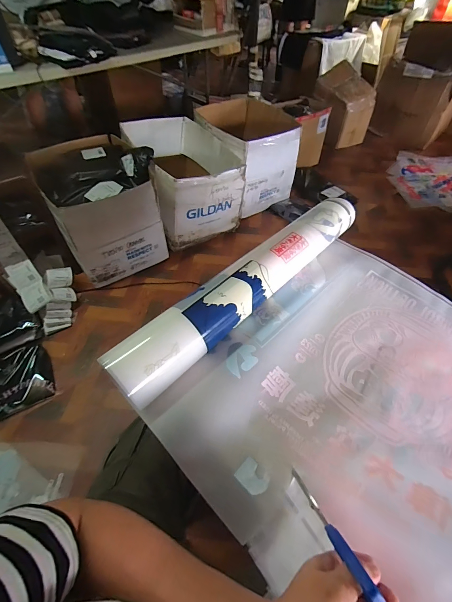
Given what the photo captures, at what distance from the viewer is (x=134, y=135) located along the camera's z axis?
4.726 feet

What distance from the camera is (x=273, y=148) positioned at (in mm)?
1510

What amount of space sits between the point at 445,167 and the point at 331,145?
794 millimetres

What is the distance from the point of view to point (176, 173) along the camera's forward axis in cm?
183.6

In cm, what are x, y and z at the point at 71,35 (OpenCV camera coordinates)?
(-67.0, -115.3, 124.8)

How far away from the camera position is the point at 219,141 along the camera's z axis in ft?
4.960

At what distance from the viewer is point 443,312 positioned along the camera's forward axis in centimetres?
56.3

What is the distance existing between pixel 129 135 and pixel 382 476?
5.374 ft

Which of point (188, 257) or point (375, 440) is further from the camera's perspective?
point (188, 257)

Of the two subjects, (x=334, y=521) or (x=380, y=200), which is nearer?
(x=334, y=521)

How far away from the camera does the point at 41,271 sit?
1346mm

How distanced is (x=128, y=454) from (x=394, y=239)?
1.604m

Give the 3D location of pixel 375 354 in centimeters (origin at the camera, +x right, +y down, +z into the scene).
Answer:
(26.6, 9.5, 51.2)

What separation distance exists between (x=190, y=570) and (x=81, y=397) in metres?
0.981

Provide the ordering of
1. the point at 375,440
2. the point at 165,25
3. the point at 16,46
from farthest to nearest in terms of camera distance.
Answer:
1. the point at 165,25
2. the point at 16,46
3. the point at 375,440

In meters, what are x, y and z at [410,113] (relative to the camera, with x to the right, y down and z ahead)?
(1.325, -1.351, 2.069)

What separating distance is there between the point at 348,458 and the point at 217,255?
1.228 meters

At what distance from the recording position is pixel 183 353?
45.1cm

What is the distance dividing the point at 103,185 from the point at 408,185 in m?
1.888

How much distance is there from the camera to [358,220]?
1.738 metres

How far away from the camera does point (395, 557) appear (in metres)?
0.324

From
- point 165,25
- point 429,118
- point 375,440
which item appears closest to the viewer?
point 375,440
